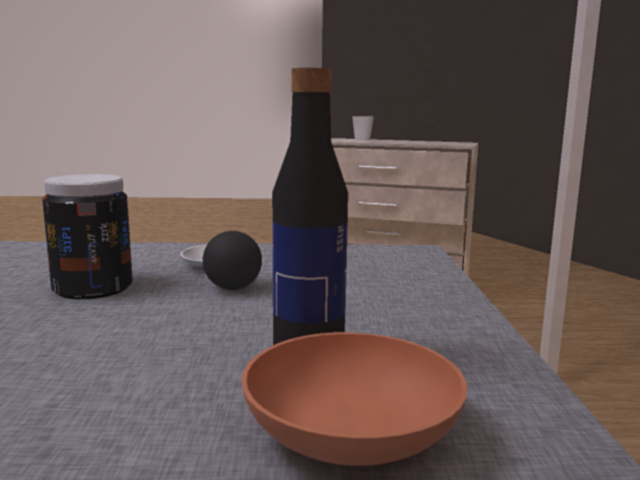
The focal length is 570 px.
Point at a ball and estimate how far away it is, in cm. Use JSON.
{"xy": [232, 260], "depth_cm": 61.2}
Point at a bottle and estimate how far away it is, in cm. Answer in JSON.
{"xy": [309, 218], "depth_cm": 42.5}
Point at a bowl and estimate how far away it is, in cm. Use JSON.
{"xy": [354, 396], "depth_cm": 40.6}
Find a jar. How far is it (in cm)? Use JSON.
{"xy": [87, 235], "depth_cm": 59.0}
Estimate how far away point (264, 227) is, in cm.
390.7
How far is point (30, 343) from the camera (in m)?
0.497
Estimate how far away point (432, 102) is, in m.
4.094
